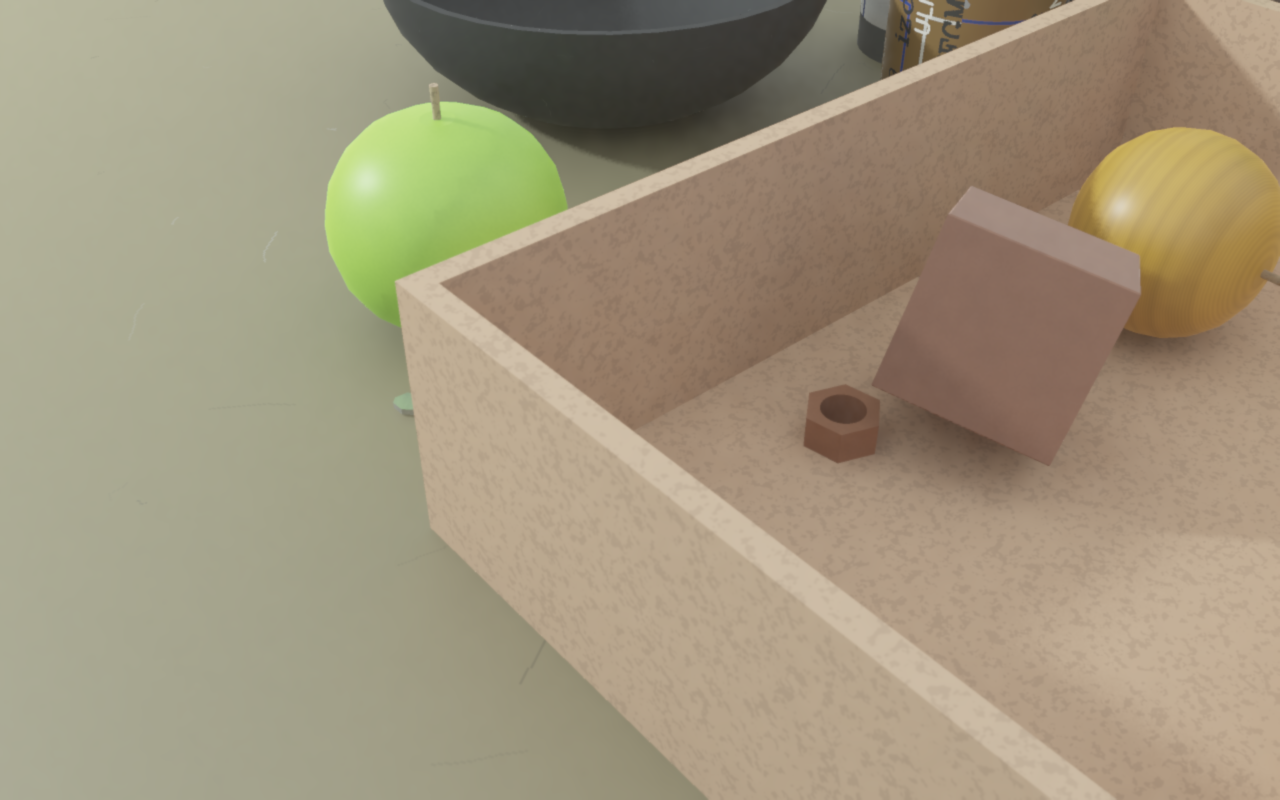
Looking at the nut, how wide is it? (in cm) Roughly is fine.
about 2 centimetres
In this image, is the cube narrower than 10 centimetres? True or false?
true
